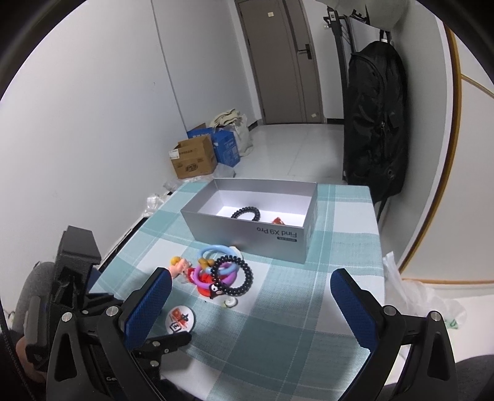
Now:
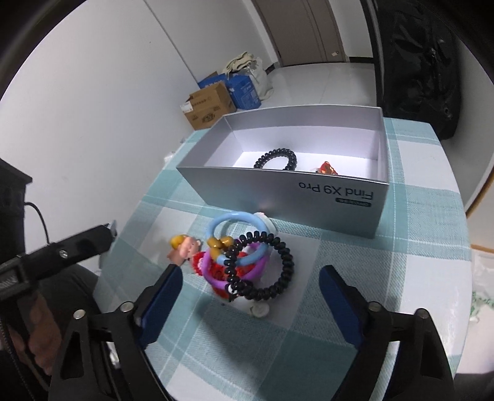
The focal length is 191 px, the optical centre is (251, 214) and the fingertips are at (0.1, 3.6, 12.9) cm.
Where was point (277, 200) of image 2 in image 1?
[244, 238]
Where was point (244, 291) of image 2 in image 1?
[221, 288]
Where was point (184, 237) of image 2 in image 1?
[180, 258]
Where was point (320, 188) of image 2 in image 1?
[268, 230]
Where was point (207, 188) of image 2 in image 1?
[199, 227]
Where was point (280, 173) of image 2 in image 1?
[245, 221]
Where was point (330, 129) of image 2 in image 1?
[283, 195]
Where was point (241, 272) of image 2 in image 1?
[219, 279]
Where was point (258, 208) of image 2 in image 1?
[232, 243]
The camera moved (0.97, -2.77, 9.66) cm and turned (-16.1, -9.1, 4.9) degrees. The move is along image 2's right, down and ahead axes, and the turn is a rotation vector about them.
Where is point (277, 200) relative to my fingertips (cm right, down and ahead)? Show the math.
Match in image 1: (244, 238)
Lens distortion: too large to triangulate
Depth by eye ≈ 14.7 cm
Right of the camera = (x - centre x) × depth / focal length = (277 - 251) × 14.7 / 191 = 2.0 cm
Down from the camera = (y - centre y) × depth / focal length = (200 - 214) × 14.7 / 191 = -1.1 cm
Offset = (right, down, depth) - fingertips = (2.0, -1.1, 14.7) - (0.1, 3.6, 12.9) = (1.9, -4.7, 1.8) cm
Between the fingers? no
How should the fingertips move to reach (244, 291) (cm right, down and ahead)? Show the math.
Match in image 1: (221, 288)
Lens distortion: small
Without the rotation = (221, 288) rotated by (16.1, 9.1, -4.9) degrees = (256, 231)
Disparity in y = 231 - 291 = -60 px
Pixels from centre = 231 - 214 = 17 px
Depth = (focal length × move down - pixels from centre × move ahead) / disparity = (191 × (-2.77) - 17 × 9.66) / (-60) = (-529.07 - 164.22) / (-60) = -693.29 / (-60) = 11.6 cm
Right of the camera ≈ -0.5 cm
Down from the camera ≈ 5.0 cm
Offset = (right, down, depth) - fingertips = (-0.5, 5.0, 11.6) - (0.1, 3.6, 12.9) = (-0.6, 1.4, -1.3) cm
Between the fingers? maybe
